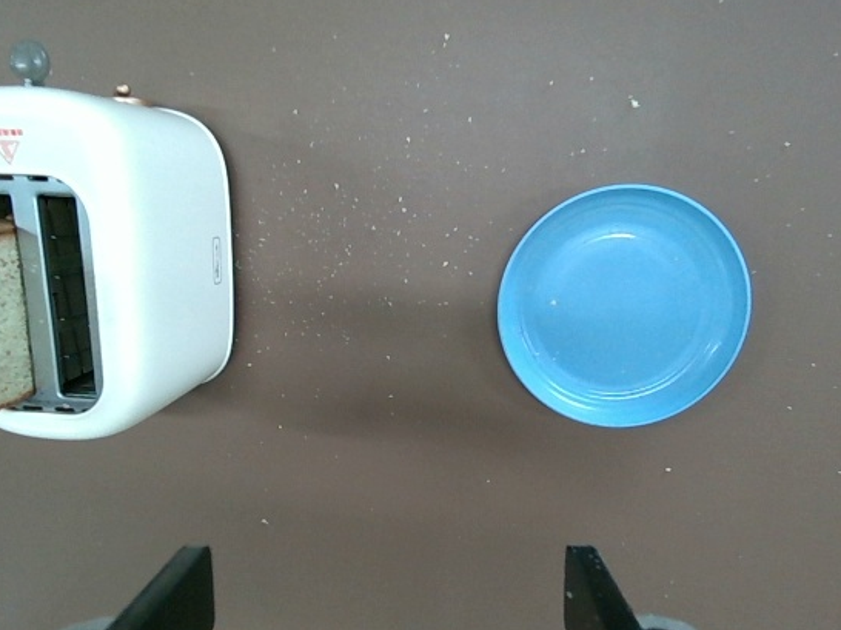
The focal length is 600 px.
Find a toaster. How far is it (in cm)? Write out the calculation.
Pixel: (110, 187)
Opposite edges: (78, 93), (86, 438)
Size in the image = sqrt((86 - 78)^2 + (438 - 93)^2) = 345 px
Actual size ≈ 21.4 cm
Distance = focal length * actual size / size in the image = 600 * 21.4 / 345 = 37.2 cm
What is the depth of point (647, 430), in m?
0.524
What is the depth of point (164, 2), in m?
0.474
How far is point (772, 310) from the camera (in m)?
0.491
